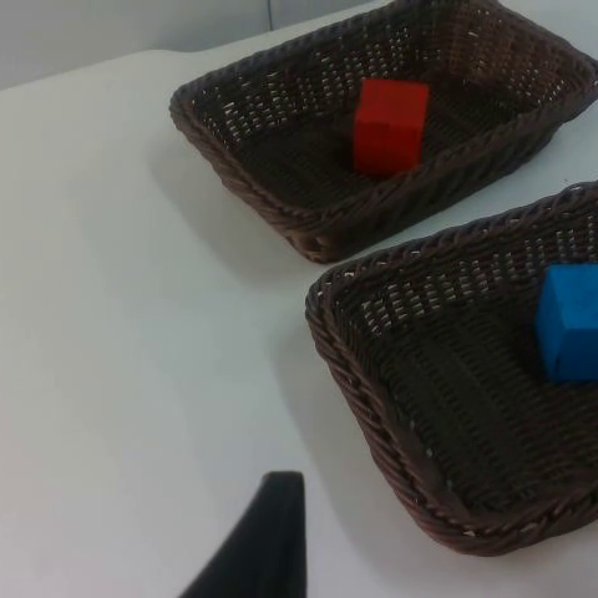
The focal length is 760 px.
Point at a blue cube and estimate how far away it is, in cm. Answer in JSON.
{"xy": [593, 324], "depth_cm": 42.2}
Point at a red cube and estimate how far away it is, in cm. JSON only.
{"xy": [391, 109], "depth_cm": 54.8}
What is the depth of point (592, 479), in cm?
36.9
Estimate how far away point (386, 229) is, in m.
0.543
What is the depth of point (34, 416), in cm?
46.8
